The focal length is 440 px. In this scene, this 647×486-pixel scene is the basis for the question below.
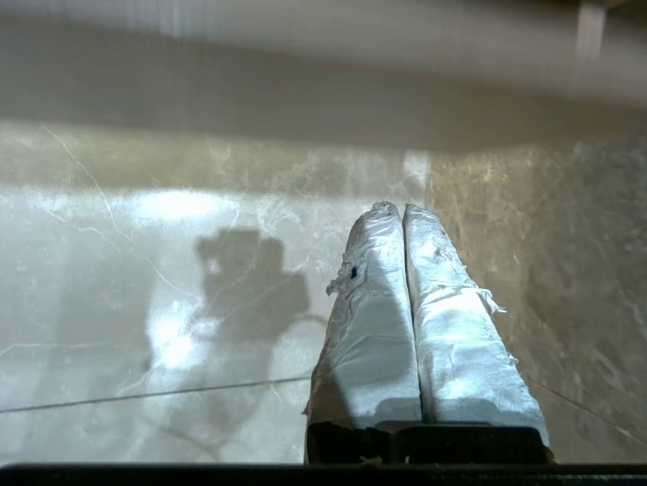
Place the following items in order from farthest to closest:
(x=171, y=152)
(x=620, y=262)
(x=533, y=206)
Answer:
(x=171, y=152) > (x=533, y=206) > (x=620, y=262)

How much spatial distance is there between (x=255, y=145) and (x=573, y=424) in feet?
1.499

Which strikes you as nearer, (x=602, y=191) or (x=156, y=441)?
(x=602, y=191)

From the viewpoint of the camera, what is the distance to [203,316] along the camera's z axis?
1.819ft

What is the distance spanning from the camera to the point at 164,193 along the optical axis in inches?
20.87

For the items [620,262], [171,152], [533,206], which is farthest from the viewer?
[171,152]

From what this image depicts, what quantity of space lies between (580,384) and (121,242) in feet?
1.634

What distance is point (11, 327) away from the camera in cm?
50.0

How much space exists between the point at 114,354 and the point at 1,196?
20.7 cm

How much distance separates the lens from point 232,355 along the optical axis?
0.568 metres

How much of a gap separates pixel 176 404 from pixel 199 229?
0.218 metres

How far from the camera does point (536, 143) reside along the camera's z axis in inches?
16.41

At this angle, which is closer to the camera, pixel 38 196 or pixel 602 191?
pixel 602 191

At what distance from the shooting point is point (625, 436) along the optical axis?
32.3cm

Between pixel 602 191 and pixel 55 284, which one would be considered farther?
pixel 55 284

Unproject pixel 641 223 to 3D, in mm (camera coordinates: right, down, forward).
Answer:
(240, -15, 309)

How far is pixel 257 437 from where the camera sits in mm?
586

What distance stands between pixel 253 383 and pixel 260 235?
0.192m

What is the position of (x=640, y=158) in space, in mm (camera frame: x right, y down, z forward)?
(240, -64, 310)

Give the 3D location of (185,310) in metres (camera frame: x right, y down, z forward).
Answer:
(-0.167, 0.082, 0.548)

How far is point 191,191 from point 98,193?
3.81 inches

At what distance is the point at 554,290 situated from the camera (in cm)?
39.4

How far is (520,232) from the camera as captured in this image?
0.439 meters
